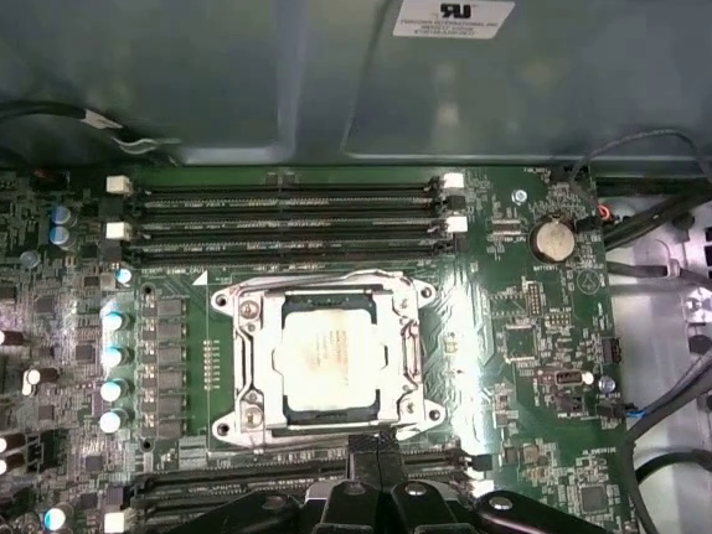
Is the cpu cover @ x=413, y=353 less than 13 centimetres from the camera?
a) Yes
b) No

b) No

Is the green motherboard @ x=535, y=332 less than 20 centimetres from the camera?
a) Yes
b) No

b) No

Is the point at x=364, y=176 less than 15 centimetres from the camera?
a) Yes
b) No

b) No

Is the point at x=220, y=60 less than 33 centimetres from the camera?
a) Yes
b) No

a) Yes

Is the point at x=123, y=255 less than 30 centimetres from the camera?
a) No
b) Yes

b) Yes

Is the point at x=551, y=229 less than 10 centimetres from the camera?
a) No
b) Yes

a) No

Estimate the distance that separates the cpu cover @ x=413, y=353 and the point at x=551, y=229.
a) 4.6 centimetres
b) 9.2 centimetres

b) 9.2 centimetres

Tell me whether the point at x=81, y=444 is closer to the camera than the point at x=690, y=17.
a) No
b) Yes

a) No

